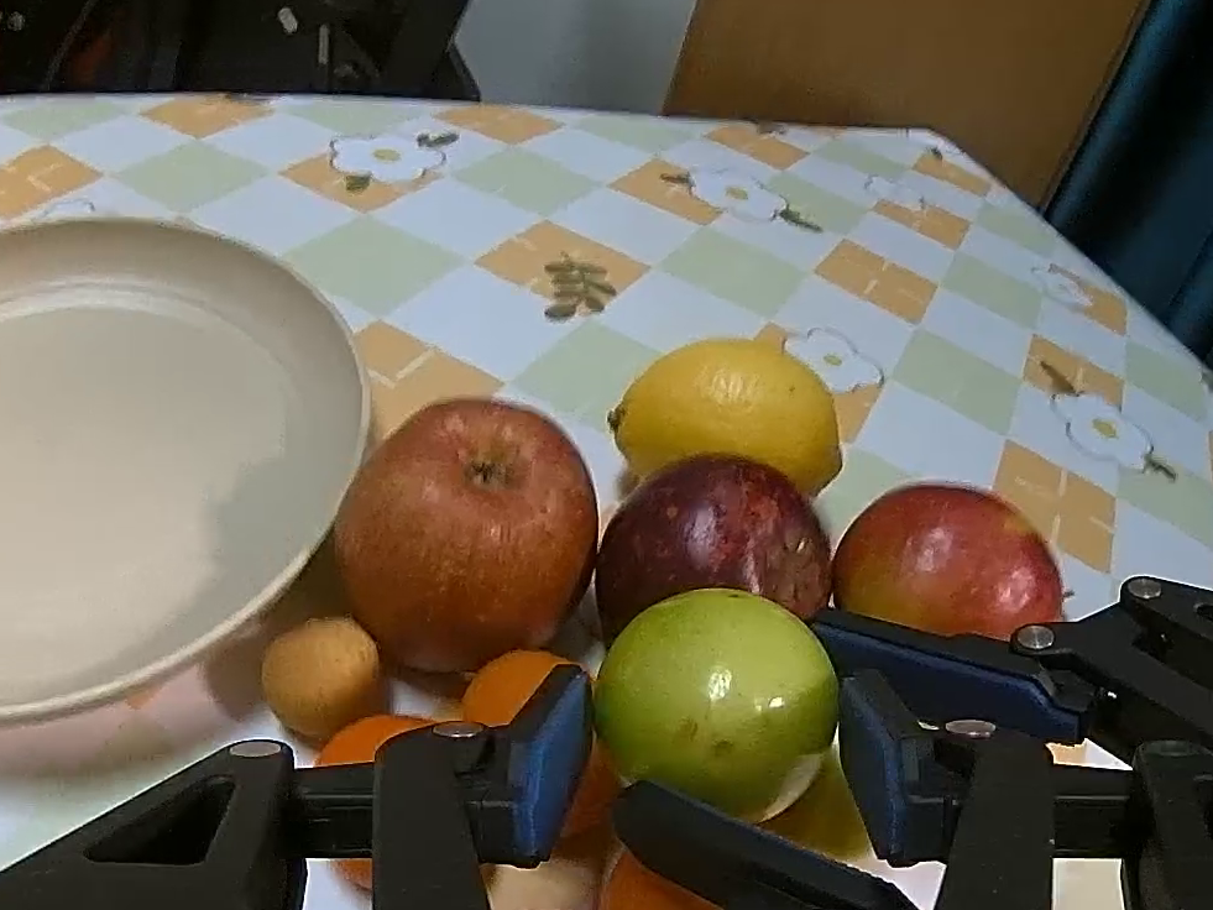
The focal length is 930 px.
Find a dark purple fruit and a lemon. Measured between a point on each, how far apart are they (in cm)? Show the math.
Dark purple fruit: pixel (715, 534), depth ≈ 20.5 cm
Lemon: pixel (728, 411), depth ≈ 24.7 cm
Offset in the image plane ≈ 3.0 cm
Depth offset = 24.7 − 20.5 = 4.2 cm
Straight-line distance = √(offset in the image plane² + depth offset²) = √(3.0² + 4.2²) = 5.2 cm
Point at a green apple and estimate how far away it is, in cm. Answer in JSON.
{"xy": [715, 695], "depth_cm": 14.2}
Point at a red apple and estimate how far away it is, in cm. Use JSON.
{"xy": [470, 548], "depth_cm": 18.9}
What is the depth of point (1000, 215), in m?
0.567
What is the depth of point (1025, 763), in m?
0.093
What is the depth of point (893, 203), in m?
0.523
